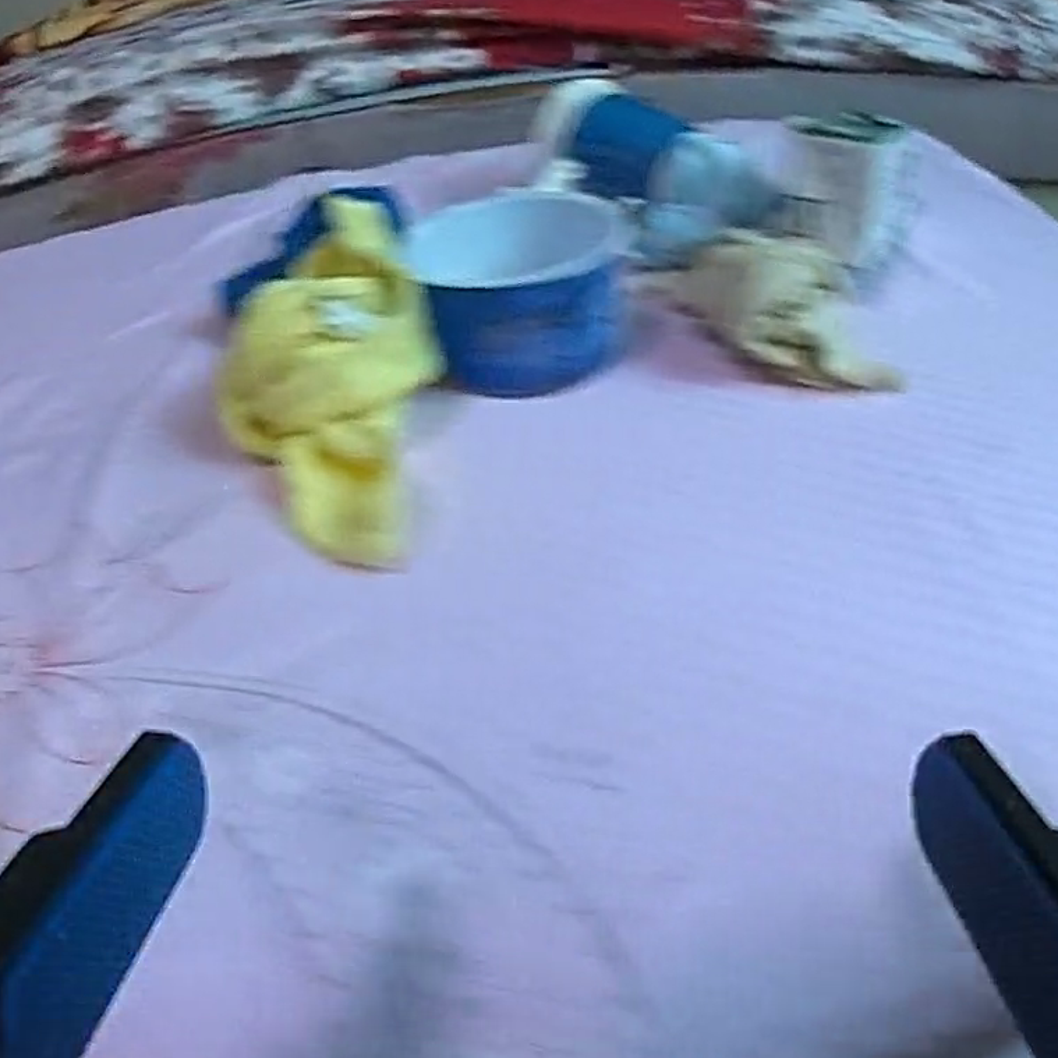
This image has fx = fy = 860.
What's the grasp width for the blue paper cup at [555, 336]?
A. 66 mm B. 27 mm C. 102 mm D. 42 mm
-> A.
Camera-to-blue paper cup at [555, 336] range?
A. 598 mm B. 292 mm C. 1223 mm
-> B.
